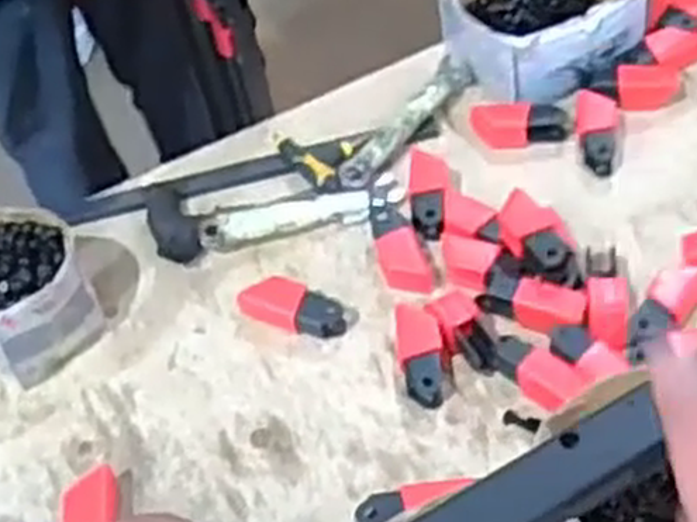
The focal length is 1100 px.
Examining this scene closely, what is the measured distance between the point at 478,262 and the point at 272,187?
0.201 metres

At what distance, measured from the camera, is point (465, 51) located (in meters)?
1.087

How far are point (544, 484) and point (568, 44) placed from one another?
0.662 m

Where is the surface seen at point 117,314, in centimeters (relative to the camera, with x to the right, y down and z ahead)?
(-19.3, 4.6, 94.8)

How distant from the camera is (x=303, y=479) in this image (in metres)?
0.816

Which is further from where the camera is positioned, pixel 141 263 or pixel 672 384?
pixel 141 263

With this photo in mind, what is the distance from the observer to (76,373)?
3.006 feet

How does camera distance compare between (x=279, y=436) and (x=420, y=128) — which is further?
(x=420, y=128)

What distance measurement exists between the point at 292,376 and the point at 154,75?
868 mm

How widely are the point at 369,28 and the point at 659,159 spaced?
6.083ft

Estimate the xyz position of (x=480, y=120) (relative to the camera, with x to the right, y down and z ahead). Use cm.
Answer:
(12.7, -13.3, 105.3)

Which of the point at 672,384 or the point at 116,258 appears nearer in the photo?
the point at 672,384

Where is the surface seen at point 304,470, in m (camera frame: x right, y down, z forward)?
(-0.032, 0.157, 0.820)

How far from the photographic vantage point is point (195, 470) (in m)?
0.836

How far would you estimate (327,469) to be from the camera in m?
0.818

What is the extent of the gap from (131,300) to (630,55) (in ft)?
1.723

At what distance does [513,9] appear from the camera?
1129 mm

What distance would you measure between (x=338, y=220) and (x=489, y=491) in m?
0.564

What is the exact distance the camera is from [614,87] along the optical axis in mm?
1047

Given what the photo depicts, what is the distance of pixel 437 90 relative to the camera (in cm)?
105.2

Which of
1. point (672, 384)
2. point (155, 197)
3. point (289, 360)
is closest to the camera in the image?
point (672, 384)

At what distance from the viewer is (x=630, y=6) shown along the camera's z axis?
3.419ft

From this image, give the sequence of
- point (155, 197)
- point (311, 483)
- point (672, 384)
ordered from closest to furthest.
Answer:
point (672, 384) → point (311, 483) → point (155, 197)
